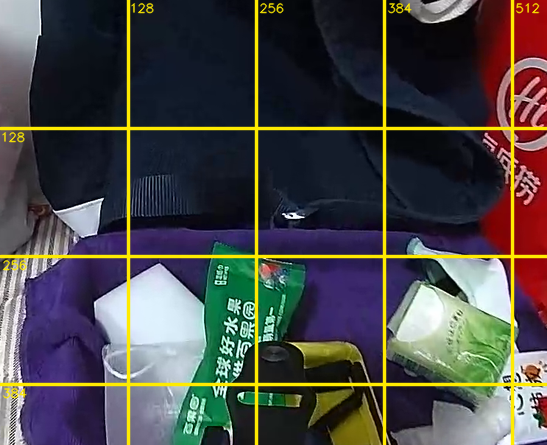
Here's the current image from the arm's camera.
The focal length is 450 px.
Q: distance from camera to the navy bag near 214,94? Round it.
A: About 34 cm.
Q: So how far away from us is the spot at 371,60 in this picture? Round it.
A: About 31 cm.
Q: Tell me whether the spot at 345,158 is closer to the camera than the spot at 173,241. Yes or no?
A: No.
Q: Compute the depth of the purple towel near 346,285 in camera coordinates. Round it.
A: About 33 cm.
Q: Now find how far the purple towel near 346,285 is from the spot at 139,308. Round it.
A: About 16 cm.
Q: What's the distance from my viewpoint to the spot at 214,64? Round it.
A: About 33 cm.
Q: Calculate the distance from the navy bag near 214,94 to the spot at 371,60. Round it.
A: About 12 cm.
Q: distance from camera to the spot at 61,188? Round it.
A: About 31 cm.
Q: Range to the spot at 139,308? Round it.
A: About 24 cm.
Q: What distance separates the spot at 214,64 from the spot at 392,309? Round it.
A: About 23 cm.
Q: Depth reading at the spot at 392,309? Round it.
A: About 32 cm.
